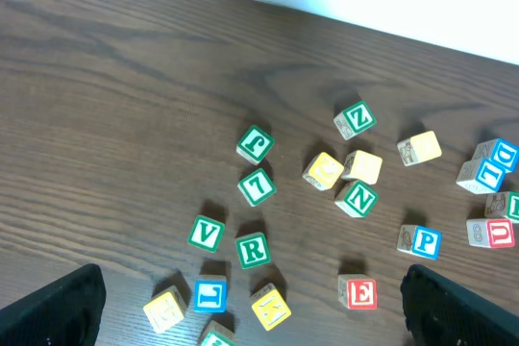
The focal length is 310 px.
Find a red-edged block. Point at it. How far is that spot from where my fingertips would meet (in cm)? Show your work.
Where the fingertips would meet: pixel (247, 283), depth ≈ 9.5 cm
Red-edged block: pixel (358, 297), depth ≈ 32.0 cm
Forward = object depth - fingertip depth = 32.0 - 9.5 = 22.5 cm
Right of the fingertips ≈ 11.2 cm
Down from the fingertips ≈ 9.4 cm
Total distance = √(forward² + right² + down²) = √(22.5² + 11.2² + 9.4²) = 26.8 cm
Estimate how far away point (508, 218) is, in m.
0.346
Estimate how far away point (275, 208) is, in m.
0.357
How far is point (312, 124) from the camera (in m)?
0.375
